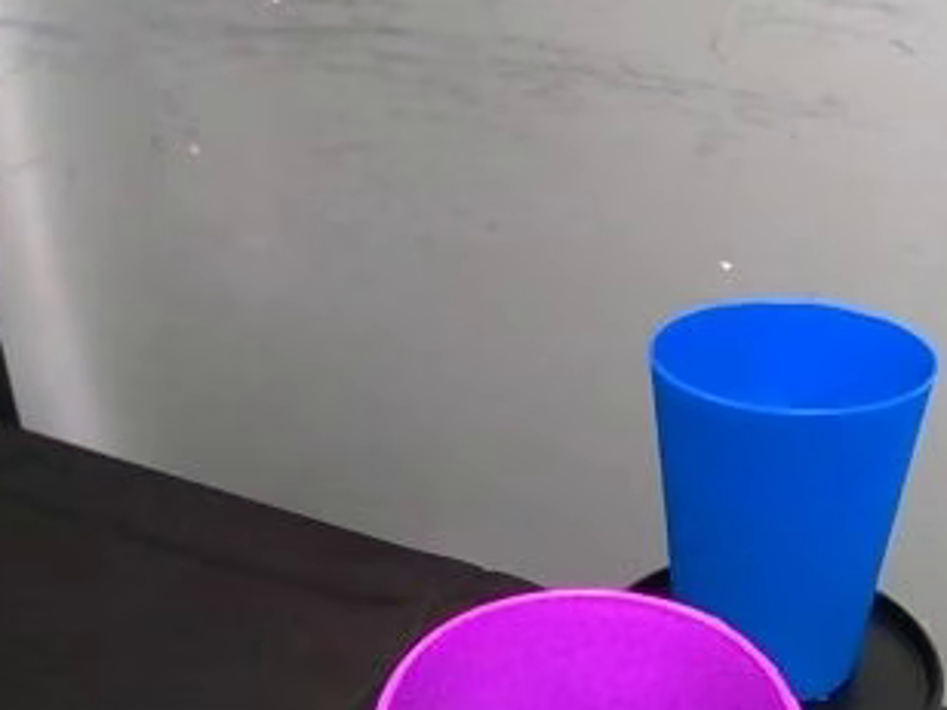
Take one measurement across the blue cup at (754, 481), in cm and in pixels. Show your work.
Real size ~ 5.4 cm
Edge pixels: (658, 454), (894, 522)
Size in pixels = sqrt((894 - 658)**2 + (522 - 454)**2) = 246 px
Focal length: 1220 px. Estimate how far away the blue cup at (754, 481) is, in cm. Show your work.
Depth = focal length * real size / size in pixels = 1220 * 5.4 / 246 = 26.8 cm
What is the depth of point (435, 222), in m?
0.814
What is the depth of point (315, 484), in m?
0.974
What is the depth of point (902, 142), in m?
0.647
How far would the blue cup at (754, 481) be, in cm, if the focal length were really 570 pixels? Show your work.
Depth = focal length * real size / size in pixels = 570 * 5.4 / 246 = 12.5 cm
